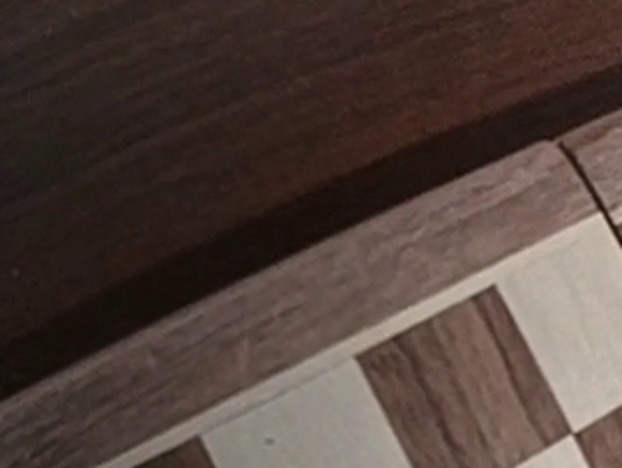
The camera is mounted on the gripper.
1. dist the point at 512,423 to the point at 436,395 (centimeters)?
1.5 cm
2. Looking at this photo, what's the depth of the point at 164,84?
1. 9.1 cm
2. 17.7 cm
2
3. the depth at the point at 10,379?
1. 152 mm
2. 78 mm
1
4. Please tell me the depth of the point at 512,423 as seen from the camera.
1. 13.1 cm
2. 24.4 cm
1
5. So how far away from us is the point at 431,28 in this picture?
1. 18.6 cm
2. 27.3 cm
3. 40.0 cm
1
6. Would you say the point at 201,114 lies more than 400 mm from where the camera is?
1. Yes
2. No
2
